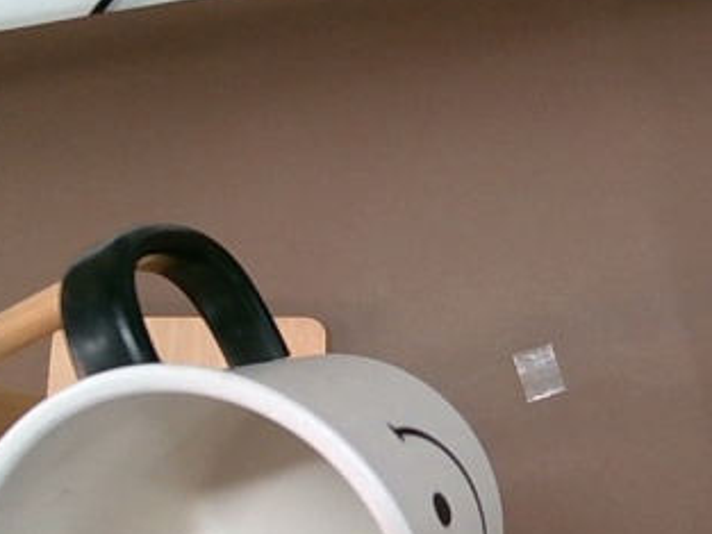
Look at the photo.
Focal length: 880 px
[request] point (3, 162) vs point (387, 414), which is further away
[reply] I'd go with point (3, 162).
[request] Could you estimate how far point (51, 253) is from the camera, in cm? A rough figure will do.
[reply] Its depth is about 56 centimeters.
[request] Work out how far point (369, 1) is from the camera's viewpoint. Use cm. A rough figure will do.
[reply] The depth is 58 centimeters.
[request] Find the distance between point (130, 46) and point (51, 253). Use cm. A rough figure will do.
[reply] They're about 14 centimeters apart.
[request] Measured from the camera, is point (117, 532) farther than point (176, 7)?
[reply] No.
